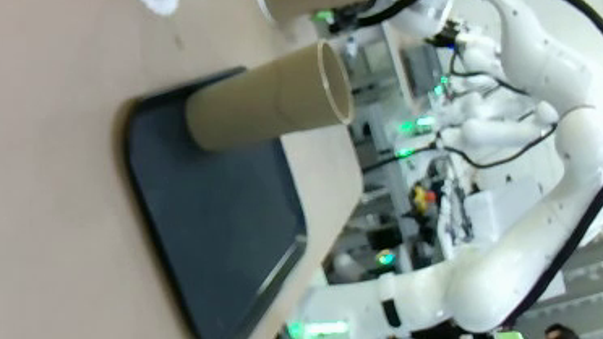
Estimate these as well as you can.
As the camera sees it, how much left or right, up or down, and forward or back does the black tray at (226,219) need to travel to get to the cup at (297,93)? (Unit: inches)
right 3.0 in / up 5.1 in / back 3.2 in
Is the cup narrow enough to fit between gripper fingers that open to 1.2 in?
no
